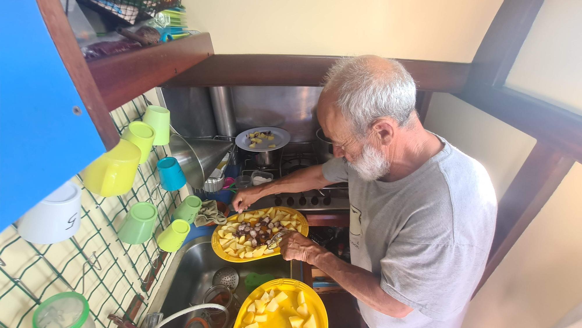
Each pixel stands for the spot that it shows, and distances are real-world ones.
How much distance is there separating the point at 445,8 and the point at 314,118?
0.88 metres

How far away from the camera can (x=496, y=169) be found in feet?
3.33

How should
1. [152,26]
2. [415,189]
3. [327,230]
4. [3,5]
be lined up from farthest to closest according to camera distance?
[327,230], [415,189], [152,26], [3,5]

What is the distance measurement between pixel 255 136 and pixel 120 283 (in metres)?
1.01

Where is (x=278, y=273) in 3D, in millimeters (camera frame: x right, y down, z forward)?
(-61, 544, 1251)

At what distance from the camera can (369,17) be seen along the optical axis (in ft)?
3.26

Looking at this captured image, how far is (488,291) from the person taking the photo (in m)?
1.10

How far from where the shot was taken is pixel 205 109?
149cm

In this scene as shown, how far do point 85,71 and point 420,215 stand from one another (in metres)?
0.76

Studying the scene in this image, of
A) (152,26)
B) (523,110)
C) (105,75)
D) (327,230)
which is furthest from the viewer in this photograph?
(327,230)

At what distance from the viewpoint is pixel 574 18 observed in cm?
75

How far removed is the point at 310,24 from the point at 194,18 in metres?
0.44

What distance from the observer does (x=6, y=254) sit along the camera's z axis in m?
0.48

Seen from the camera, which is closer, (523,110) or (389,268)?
(389,268)

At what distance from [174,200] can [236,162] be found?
52cm

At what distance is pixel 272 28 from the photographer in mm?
995

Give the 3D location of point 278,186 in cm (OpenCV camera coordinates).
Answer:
(-6, 11, 127)

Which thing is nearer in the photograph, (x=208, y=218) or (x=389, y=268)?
(x=389, y=268)

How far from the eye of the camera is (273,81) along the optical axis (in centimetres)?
111

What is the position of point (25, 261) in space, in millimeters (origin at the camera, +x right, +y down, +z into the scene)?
(-546, 200, 517)

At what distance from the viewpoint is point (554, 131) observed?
0.76 m

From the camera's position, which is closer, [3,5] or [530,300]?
[3,5]

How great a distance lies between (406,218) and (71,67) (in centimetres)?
77
